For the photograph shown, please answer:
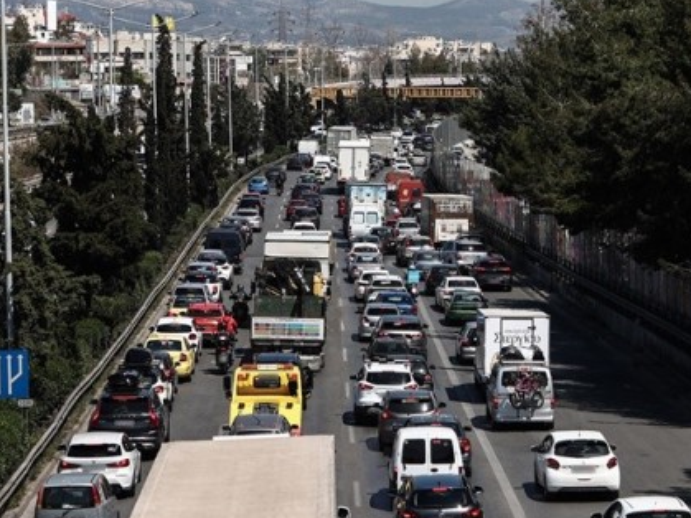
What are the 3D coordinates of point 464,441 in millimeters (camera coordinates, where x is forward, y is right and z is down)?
(38285, 2348, 3605)

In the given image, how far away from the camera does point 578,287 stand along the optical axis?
7555 centimetres

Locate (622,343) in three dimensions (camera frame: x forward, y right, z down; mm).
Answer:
(64154, 9160, 2811)

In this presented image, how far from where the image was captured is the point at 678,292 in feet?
198

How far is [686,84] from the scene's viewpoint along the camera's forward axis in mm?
56373

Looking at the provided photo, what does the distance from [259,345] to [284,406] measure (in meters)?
14.7

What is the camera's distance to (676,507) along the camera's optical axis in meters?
29.6

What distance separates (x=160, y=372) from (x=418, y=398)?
8.69 metres

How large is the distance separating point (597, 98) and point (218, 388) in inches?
1148

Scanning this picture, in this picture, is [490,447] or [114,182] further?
[114,182]

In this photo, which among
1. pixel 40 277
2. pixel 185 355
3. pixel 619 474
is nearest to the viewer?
pixel 619 474

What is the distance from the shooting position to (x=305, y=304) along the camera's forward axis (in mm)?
56912

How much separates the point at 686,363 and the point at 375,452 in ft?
48.9

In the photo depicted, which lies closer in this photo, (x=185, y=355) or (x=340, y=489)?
(x=340, y=489)

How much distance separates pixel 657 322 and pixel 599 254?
1653 cm

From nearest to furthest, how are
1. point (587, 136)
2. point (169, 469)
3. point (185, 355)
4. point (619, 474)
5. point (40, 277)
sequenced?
1. point (169, 469)
2. point (619, 474)
3. point (40, 277)
4. point (185, 355)
5. point (587, 136)

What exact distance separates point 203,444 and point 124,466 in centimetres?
1350

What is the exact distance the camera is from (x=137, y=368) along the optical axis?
4841 cm

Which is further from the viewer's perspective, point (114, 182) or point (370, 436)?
point (114, 182)

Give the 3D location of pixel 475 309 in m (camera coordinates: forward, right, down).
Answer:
(67.21, 4.52, 1.75)

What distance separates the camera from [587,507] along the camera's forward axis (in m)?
36.5

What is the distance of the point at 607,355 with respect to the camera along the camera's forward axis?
61.2 metres

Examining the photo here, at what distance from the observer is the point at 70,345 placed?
165 feet
